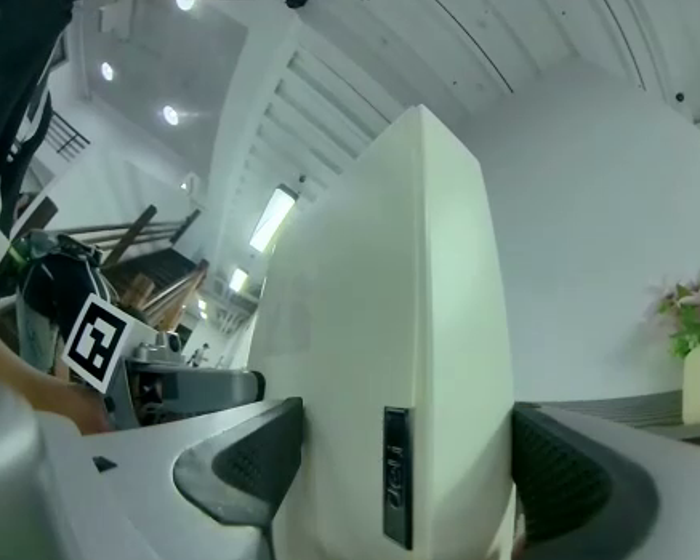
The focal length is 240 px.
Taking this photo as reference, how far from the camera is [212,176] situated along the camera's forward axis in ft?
7.806

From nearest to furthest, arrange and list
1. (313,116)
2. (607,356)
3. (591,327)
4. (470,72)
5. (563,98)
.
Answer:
(607,356), (591,327), (563,98), (470,72), (313,116)

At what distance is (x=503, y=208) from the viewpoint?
0.593 metres

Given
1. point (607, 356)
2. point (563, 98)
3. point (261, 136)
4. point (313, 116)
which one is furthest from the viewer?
point (261, 136)

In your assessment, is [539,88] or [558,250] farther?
[539,88]

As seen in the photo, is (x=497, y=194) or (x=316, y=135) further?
(x=316, y=135)

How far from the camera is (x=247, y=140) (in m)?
1.970

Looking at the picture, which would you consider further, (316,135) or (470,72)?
(316,135)

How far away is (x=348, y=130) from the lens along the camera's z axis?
5.501 ft

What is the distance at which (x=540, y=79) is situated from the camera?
2.613 feet

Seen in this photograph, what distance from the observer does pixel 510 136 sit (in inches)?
29.86

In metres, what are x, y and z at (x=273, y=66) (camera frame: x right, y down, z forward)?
(-0.570, -1.371, 1.287)

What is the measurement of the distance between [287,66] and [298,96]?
0.238m

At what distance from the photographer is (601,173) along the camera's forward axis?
1.125 feet

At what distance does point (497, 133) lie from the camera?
0.857 metres

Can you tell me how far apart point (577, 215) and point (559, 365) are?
33.6cm

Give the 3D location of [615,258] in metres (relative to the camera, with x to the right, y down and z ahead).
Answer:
(0.459, -0.037, 0.266)

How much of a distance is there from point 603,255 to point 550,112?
746mm

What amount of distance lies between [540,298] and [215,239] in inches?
162.21

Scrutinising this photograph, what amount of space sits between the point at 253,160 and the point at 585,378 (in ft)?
9.089

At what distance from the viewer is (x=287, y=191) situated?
6.395 ft

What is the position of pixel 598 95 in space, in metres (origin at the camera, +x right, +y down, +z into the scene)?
(0.798, -0.648, 0.419)

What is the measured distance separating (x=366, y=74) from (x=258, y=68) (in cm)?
74.7
